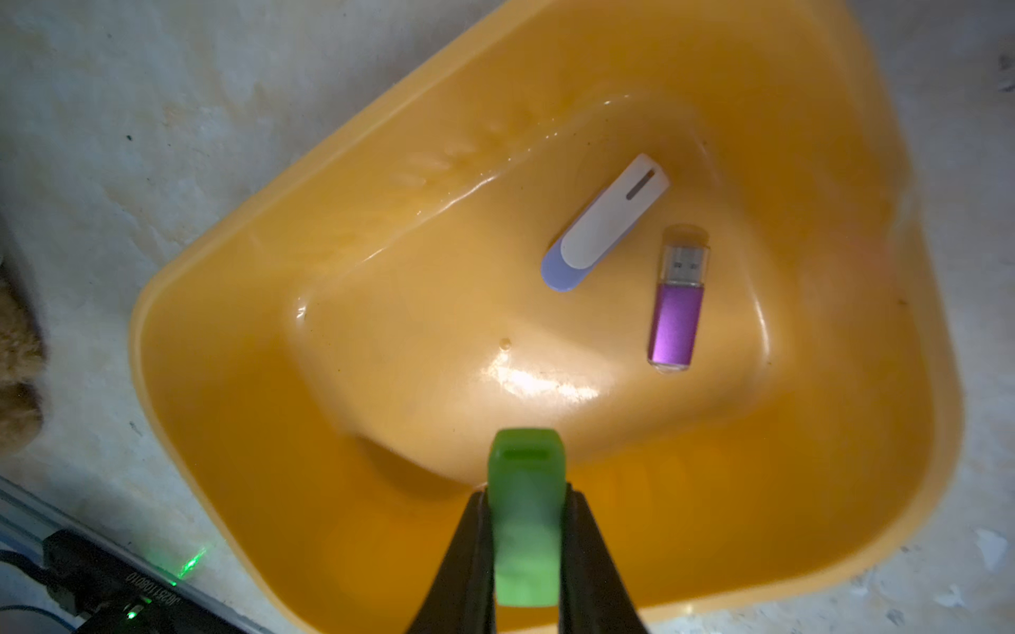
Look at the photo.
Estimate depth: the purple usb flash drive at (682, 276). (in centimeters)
Roughly 14 cm
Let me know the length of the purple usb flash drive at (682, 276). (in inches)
Roughly 2 in
